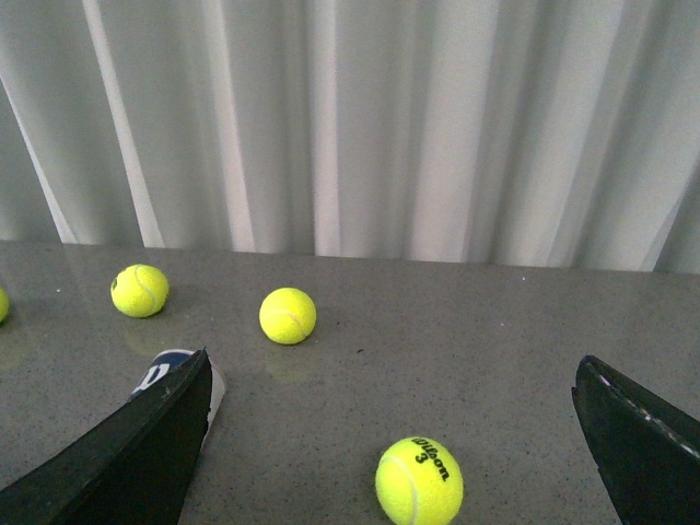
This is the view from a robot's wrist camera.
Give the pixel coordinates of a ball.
x=418, y=481
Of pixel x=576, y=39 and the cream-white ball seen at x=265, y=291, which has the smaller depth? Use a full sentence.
No cream-white ball in view, so I can't say.
